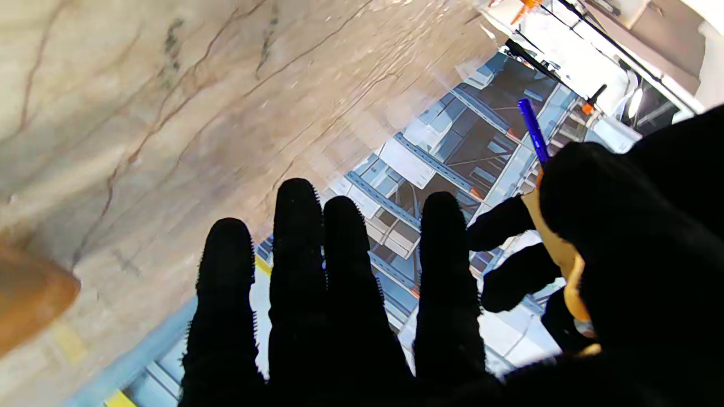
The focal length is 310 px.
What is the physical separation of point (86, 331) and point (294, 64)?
0.28 meters

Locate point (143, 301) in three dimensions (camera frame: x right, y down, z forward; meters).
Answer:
(-0.213, 0.096, 0.299)

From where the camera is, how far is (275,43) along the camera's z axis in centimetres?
17.9

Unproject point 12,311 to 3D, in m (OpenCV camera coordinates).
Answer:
(-0.181, 0.056, 0.156)

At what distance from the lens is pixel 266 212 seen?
0.38 meters

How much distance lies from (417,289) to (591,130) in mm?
688

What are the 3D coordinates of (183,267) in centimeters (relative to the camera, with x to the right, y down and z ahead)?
(-18.1, 6.5, 31.3)

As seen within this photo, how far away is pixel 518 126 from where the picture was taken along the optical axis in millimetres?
737

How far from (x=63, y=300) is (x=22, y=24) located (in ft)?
0.51

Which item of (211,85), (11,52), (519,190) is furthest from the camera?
(519,190)

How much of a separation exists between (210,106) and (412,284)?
0.38 metres

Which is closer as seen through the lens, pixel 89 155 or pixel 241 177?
pixel 89 155

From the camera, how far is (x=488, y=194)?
602 mm

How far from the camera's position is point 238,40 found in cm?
15.7

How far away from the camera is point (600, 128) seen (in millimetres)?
813

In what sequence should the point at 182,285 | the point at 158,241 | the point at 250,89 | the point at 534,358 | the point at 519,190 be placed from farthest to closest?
the point at 519,190 > the point at 534,358 > the point at 182,285 > the point at 158,241 > the point at 250,89

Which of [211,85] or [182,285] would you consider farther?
[182,285]

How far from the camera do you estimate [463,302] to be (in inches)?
4.09

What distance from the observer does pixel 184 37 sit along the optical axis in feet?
0.44

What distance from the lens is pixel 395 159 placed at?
0.60 meters

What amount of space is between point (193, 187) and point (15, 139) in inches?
4.43

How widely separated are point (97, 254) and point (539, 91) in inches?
38.82

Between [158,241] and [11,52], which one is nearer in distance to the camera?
[11,52]
